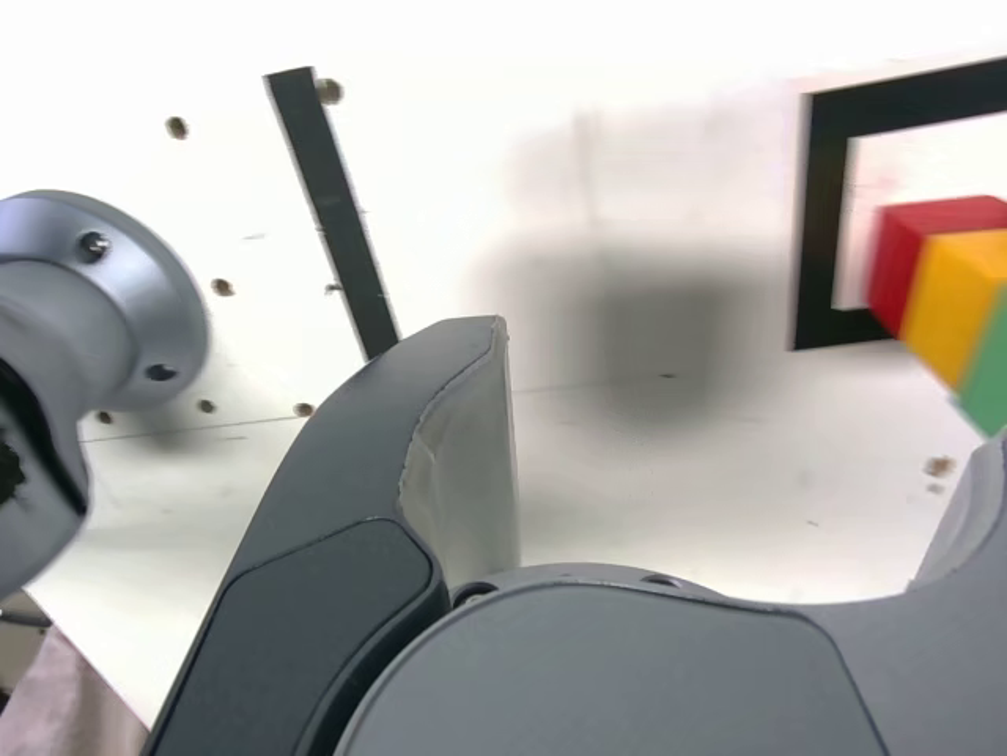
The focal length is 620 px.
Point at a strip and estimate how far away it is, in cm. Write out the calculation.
Pixel: (334, 203)
Edge pixels: (314, 218), (356, 203)
Size in pixels = √((356 − 314)² + (218 − 203)²) = 45 px
Real size ≈ 1.9 cm
Depth = focal length × real size / size in pixels = 620 × 1.9 / 45 = 26.2 cm
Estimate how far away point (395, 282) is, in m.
0.266
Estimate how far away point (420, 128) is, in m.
0.231
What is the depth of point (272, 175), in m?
0.244
